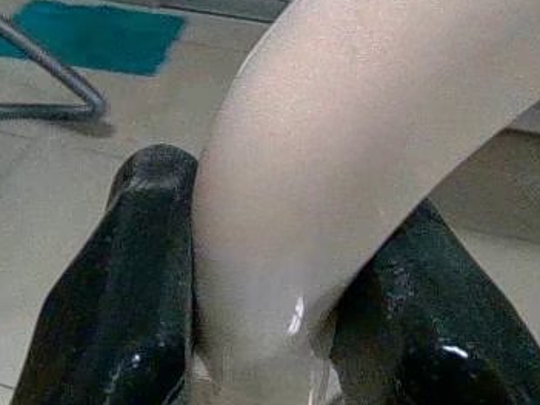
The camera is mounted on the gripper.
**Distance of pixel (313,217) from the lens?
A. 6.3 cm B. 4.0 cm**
A. 6.3 cm

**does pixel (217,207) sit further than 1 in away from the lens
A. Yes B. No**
A. Yes

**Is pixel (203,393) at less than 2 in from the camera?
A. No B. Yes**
A. No

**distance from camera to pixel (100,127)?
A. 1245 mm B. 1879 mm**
A. 1245 mm

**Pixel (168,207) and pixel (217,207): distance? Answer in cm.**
0.6 cm

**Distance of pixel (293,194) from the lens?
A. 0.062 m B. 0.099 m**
A. 0.062 m

